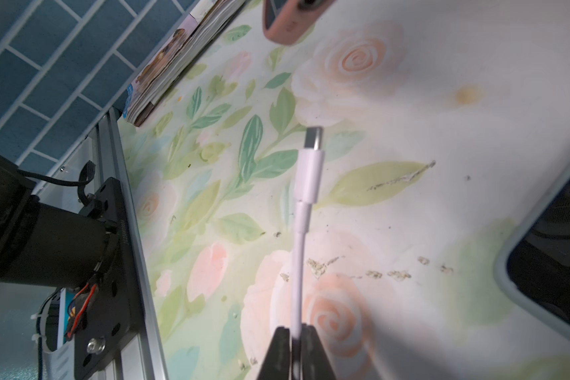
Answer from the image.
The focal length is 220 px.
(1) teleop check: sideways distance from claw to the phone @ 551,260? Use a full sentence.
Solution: The side offset from the fingertips to the phone @ 551,260 works out to 97 mm right.
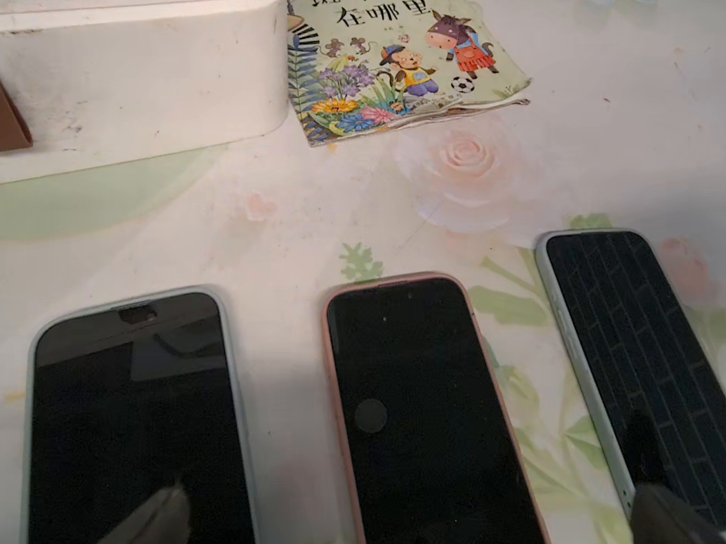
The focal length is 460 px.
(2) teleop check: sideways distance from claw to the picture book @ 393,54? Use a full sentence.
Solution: The side offset from the fingertips to the picture book @ 393,54 works out to 10 mm left.
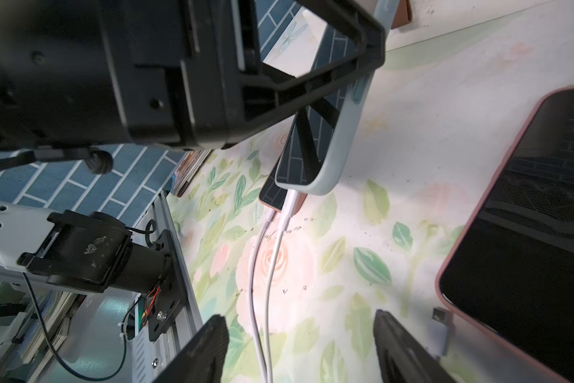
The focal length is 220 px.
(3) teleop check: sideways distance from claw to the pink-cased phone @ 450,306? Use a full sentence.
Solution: The side offset from the fingertips to the pink-cased phone @ 450,306 works out to 89 mm right.
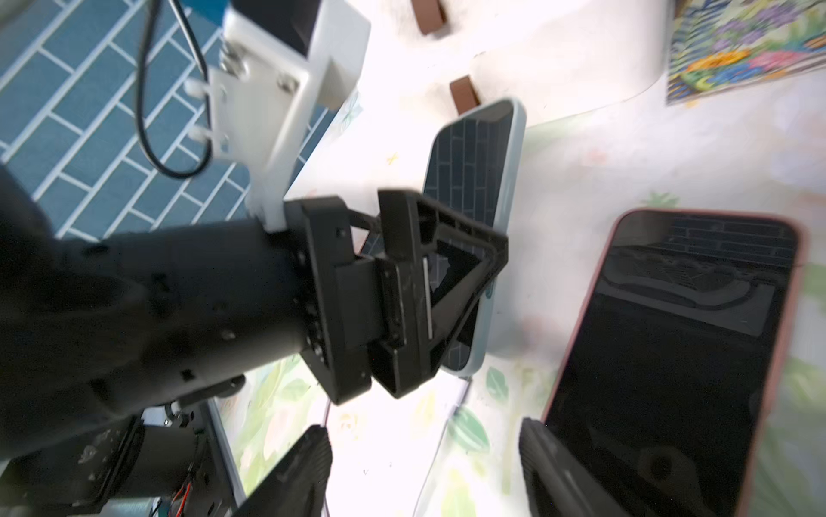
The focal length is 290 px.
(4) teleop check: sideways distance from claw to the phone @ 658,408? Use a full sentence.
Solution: The side offset from the fingertips to the phone @ 658,408 works out to 110 mm right.
